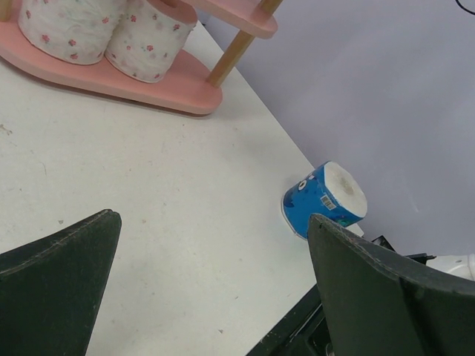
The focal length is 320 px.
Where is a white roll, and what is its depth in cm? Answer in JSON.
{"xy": [66, 26], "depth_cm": 39.5}
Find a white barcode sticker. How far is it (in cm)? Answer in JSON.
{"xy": [326, 200], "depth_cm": 50.3}
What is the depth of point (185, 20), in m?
0.450
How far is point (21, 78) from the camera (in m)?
0.410
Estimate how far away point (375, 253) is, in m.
0.095
